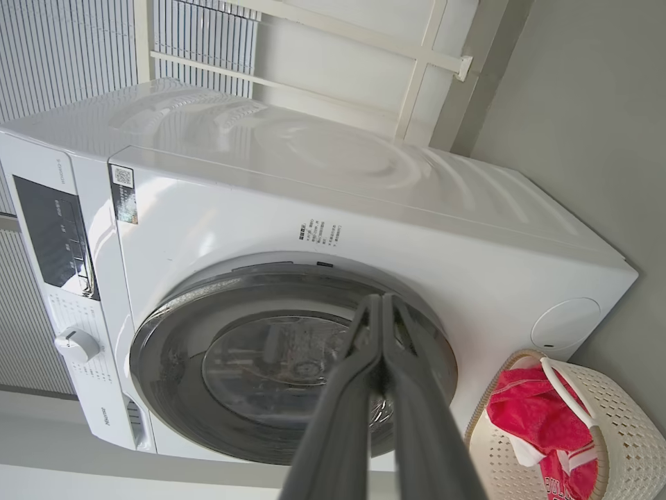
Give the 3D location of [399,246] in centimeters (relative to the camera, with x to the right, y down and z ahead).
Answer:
(8.2, -0.4, 41.6)

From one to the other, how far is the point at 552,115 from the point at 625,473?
0.727 metres

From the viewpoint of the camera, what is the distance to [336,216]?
40.4 centimetres

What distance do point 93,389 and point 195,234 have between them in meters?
0.334

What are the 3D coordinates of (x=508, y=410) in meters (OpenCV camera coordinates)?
(0.257, 0.236, 0.457)

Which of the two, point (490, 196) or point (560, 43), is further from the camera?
point (560, 43)

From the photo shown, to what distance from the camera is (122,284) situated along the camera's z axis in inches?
17.60

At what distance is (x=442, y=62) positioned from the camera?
3.863 ft

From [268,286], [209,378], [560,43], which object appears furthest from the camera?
[560,43]

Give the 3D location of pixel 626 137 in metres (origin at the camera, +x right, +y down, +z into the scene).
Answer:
(0.496, -0.194, 0.533)

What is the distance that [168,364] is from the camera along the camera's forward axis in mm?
463

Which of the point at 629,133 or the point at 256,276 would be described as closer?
the point at 256,276

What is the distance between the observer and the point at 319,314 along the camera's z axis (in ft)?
1.453

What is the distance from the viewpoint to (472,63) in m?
1.086

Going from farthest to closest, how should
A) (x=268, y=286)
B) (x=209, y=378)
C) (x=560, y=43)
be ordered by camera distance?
1. (x=560, y=43)
2. (x=209, y=378)
3. (x=268, y=286)

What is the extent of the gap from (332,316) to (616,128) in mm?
596

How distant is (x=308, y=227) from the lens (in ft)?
1.335

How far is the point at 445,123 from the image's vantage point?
1.234 m

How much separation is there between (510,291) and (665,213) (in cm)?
25.9

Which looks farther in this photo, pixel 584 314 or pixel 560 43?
pixel 560 43

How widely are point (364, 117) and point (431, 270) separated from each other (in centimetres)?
102.2

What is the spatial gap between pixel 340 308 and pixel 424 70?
1.071 meters

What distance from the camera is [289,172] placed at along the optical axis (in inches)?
18.27
